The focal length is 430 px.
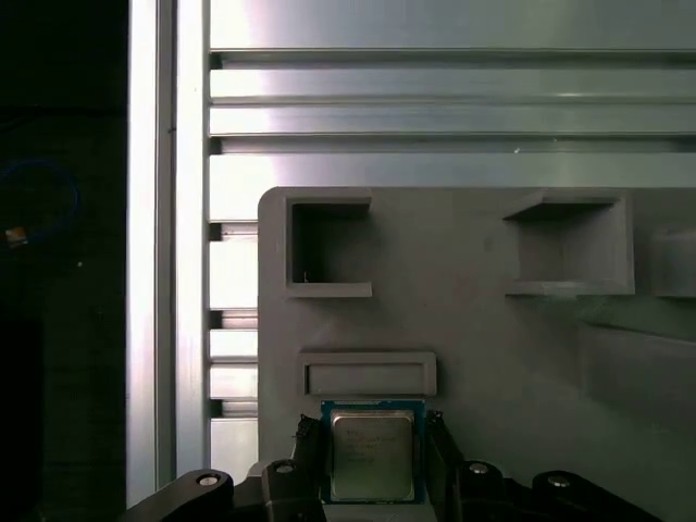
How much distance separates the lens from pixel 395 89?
0.199 metres

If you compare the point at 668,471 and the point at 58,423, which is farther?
the point at 58,423

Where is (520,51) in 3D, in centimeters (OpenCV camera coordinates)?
(8.1, -10.1, 20.0)

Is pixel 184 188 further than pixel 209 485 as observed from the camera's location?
Yes

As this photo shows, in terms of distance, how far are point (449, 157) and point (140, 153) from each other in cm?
14.2

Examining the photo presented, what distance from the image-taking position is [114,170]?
1.043m

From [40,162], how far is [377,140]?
1.154 metres

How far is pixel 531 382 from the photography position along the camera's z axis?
0.188 metres

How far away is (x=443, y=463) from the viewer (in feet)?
0.393

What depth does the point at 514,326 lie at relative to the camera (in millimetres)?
189

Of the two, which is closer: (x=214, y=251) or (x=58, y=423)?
(x=214, y=251)

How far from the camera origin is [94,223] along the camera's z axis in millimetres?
1037

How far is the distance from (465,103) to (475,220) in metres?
0.056

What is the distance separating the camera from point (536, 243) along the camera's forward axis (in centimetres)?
19.0

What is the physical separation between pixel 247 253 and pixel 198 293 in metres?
0.028

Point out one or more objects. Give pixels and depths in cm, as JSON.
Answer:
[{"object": "cpu", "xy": [372, 455], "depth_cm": 14.6}]

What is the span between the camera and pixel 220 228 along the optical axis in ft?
0.650

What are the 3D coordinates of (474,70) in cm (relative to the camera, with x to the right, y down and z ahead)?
(5.9, -9.2, 20.1)
